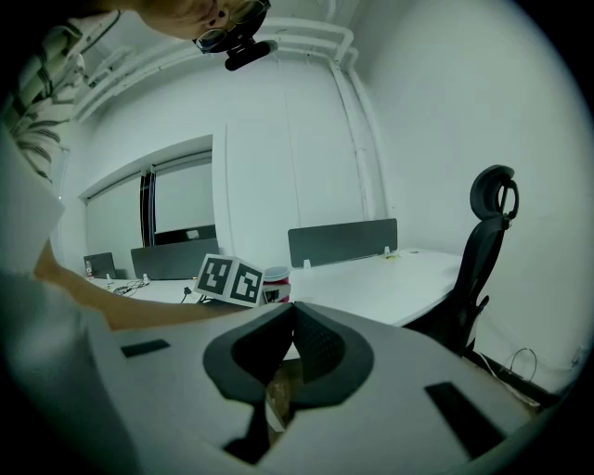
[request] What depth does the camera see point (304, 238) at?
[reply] The depth is 82.9 cm.
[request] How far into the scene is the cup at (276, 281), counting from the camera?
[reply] 32.6 cm.
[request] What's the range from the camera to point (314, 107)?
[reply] That's 93.2 cm.
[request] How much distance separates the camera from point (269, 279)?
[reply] The camera is 31.9 cm from point (269, 279).
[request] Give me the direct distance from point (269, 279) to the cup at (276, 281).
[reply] Somewhere around 1.7 cm.
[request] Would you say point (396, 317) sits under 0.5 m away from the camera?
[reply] yes
